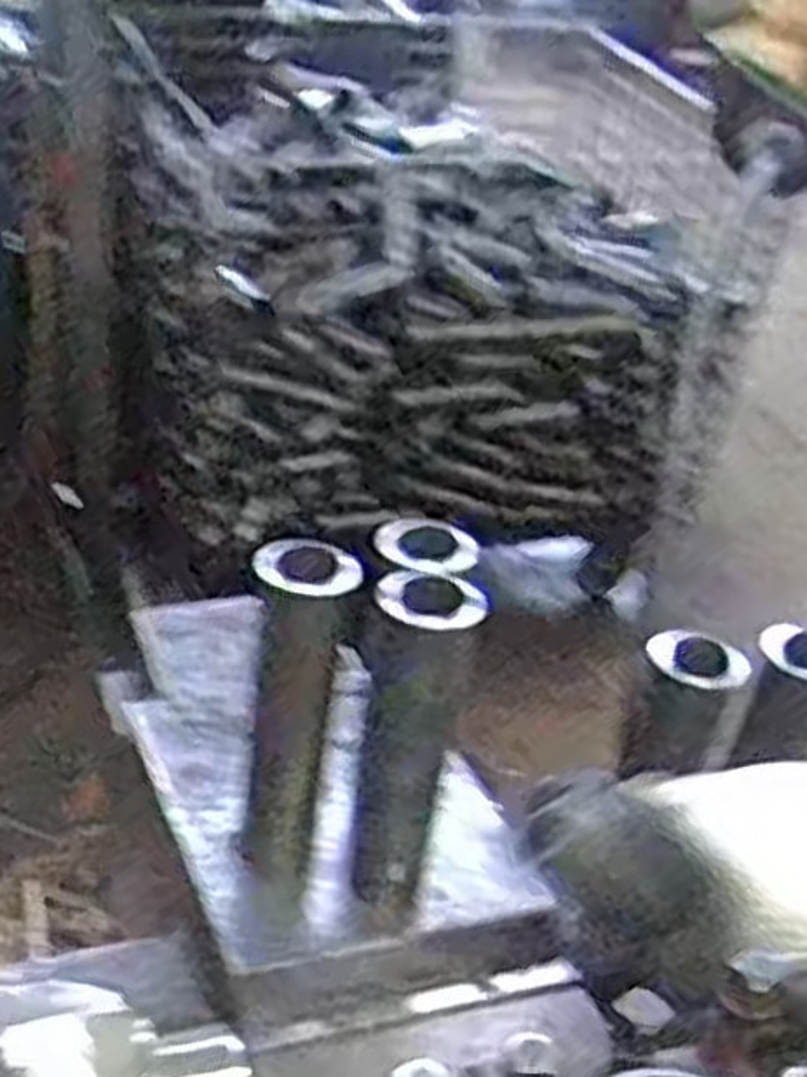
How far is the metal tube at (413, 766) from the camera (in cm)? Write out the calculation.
Edge pixels: (438, 574), (357, 902)
Actual span: about 17.3 cm
Span in the image = sqrt((438 - 357)^2 + (902 - 574)^2) = 338 px
Focal length: about 1380 px
Depth = focal length * actual span / span in the image = 1380 * 17.3 / 338 = 70.6 cm
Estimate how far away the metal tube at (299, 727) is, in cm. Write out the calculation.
Edge pixels: (309, 539), (291, 925)
Actual span: about 20.1 cm
Span in the image = sqrt((309 - 291)^2 + (925 - 539)^2) = 386 px
Depth = focal length * actual span / span in the image = 1380 * 20.1 / 386 = 71.9 cm
